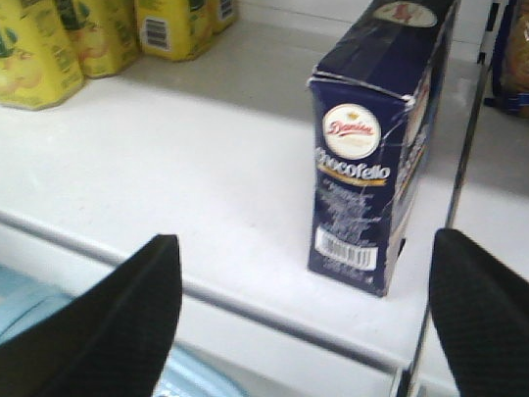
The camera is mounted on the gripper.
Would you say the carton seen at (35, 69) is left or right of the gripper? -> Left.
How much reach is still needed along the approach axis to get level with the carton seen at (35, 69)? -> 10.2 in.
